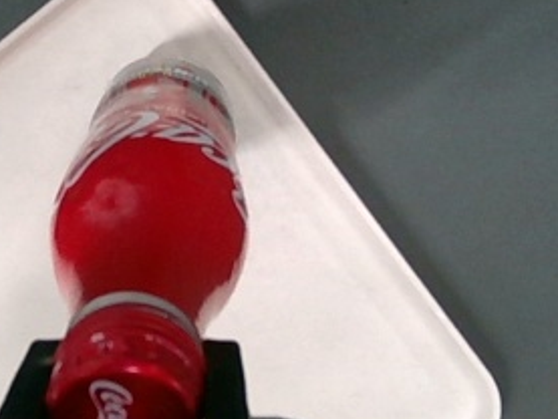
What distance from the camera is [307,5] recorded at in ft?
0.969

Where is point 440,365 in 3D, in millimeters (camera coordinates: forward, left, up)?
(350, -67, -65)

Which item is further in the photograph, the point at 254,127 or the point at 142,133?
the point at 254,127

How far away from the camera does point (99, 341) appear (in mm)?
124

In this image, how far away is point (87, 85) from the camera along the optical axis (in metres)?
0.301

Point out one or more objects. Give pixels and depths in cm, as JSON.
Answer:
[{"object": "small glossy red coke bottle", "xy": [146, 210], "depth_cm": 16.6}]

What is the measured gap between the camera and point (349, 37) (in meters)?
0.301

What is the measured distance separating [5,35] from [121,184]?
0.516 ft

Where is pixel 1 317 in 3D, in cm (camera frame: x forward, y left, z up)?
(33.7, 12.3, -4.8)

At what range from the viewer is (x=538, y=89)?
0.312m

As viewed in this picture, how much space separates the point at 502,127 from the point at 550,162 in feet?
0.080

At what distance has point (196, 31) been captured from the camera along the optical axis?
295 mm

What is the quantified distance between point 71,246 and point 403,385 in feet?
0.726

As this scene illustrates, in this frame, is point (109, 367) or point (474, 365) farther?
point (474, 365)

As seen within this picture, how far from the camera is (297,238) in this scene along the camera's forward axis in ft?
1.075

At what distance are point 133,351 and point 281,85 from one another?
0.199 meters

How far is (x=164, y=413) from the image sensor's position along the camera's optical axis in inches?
4.84

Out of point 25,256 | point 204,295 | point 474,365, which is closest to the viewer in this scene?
point 204,295
